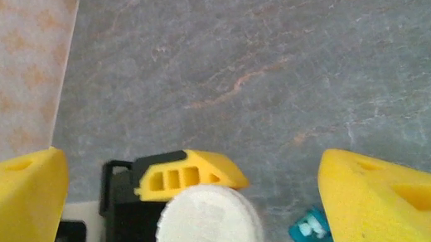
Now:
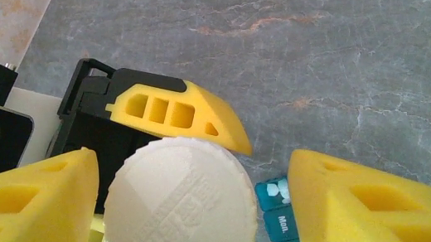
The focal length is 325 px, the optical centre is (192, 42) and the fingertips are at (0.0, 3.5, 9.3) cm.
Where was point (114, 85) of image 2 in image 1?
[136, 173]
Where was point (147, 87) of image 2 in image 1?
[159, 165]
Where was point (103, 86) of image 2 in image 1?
[128, 177]
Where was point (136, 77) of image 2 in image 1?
[149, 161]
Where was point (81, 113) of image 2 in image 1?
[118, 204]
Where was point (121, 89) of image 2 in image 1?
[140, 174]
